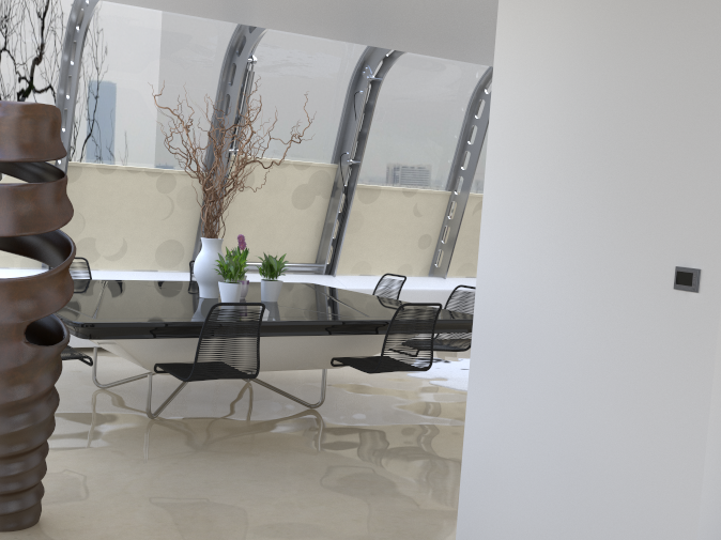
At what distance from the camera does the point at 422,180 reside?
10806 millimetres

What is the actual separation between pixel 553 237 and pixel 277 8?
401 centimetres

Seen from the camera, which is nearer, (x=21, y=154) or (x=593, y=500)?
(x=593, y=500)

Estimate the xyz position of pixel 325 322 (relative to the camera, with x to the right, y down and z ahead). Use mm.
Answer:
(-220, 330, 5964)

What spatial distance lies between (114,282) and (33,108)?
376 centimetres

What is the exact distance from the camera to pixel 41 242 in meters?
4.20

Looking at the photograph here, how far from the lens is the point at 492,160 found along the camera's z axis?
413 centimetres

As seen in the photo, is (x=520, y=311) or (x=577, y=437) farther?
(x=520, y=311)

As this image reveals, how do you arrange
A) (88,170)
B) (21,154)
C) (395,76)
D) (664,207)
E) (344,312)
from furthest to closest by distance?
(395,76)
(88,170)
(344,312)
(21,154)
(664,207)

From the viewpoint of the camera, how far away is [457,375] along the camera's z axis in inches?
344

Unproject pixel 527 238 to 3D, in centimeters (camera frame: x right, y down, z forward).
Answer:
(66, -12, 383)

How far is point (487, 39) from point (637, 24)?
468 centimetres

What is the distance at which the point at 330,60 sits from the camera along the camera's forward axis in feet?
31.3

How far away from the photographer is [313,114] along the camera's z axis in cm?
973

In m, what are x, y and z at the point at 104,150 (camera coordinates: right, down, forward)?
(-2.38, -1.11, 8.67)

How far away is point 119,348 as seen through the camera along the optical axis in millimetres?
5840

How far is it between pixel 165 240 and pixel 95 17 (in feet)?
7.41

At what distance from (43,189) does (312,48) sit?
584cm

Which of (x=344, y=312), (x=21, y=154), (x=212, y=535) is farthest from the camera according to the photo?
(x=344, y=312)

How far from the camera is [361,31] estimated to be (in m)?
7.74

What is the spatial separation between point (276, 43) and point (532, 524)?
21.1 feet

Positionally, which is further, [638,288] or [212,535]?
[212,535]

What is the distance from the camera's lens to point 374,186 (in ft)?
34.1
